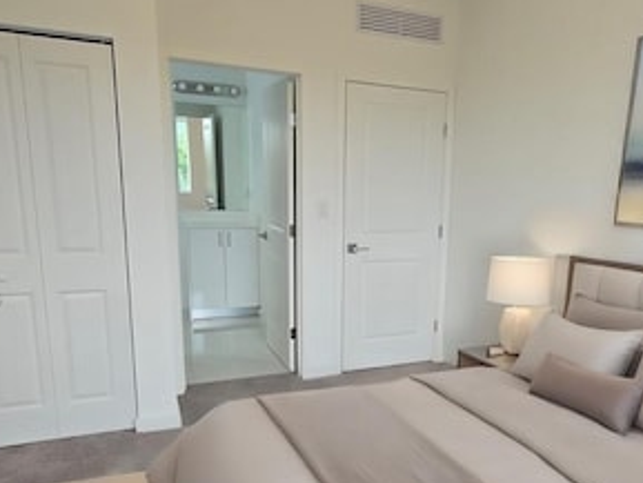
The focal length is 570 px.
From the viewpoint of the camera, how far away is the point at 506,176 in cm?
357

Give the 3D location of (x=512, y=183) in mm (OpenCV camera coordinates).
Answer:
(1238, -361, 3503)

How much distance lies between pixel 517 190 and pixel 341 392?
1.93m

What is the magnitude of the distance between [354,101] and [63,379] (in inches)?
94.9

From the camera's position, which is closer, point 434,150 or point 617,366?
point 617,366

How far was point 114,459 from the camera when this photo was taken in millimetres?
2994

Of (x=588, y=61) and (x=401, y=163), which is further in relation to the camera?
(x=401, y=163)

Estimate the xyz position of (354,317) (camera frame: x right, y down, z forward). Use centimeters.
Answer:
(29, 57, 418)

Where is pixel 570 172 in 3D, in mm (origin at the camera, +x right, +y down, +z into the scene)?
(1393, -379, 3000)

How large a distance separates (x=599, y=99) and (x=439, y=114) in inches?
58.0

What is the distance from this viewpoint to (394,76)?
159 inches

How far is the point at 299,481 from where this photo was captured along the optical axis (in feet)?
5.05

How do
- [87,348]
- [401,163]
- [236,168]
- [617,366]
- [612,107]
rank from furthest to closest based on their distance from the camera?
[236,168]
[401,163]
[87,348]
[612,107]
[617,366]

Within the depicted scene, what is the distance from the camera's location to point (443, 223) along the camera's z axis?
4282 mm

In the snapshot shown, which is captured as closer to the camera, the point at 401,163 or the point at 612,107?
the point at 612,107

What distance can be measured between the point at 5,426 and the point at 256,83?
131 inches

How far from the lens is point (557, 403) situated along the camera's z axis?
2029 mm

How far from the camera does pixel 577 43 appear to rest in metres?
2.99

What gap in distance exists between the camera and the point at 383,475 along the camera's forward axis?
5.05ft

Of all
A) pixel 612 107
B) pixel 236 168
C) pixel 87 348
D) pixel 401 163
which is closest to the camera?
pixel 612 107

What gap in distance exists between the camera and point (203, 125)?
630cm

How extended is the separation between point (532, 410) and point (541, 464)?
16.9 inches

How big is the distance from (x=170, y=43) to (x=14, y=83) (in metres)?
0.89
